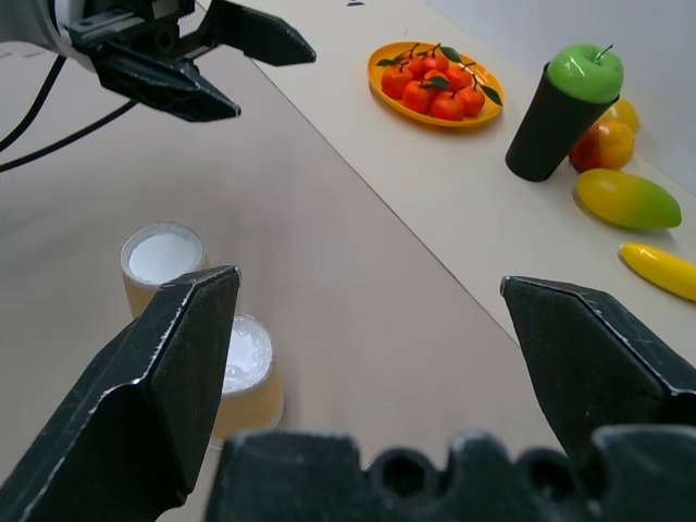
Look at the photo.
Taking depth into account, the surface at column 392, row 337 and the surface at column 548, row 198 are 289 millimeters apart.
In camera coordinates, the surface at column 392, row 337 has a depth of 362 millimeters.
From where the picture was taken, the surface at column 159, row 357 is about 60 millimeters away.
